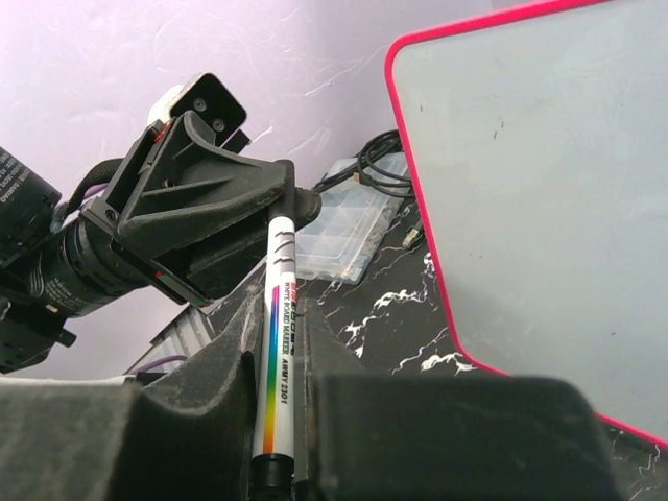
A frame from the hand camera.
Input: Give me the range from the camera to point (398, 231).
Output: Roughly 60 cm.
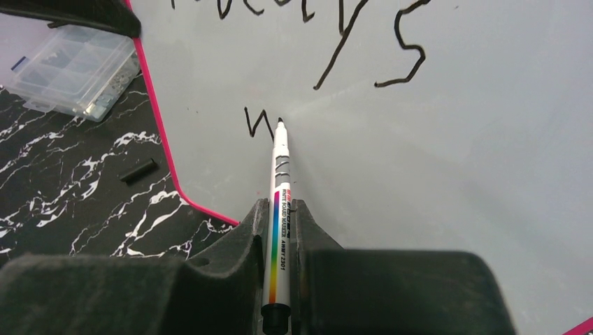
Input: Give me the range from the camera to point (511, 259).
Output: Roughly 19 cm.
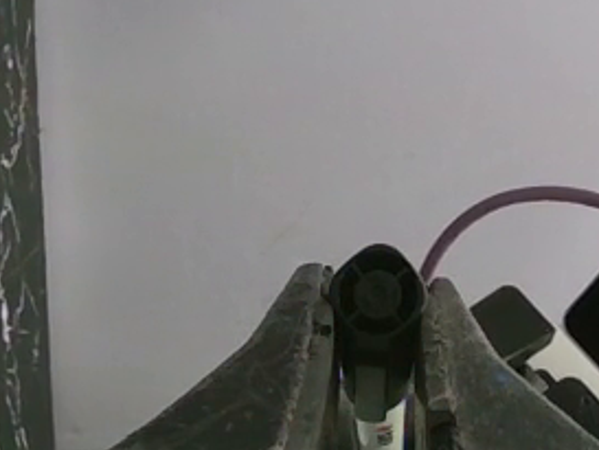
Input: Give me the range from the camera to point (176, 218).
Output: Roughly 84 cm.
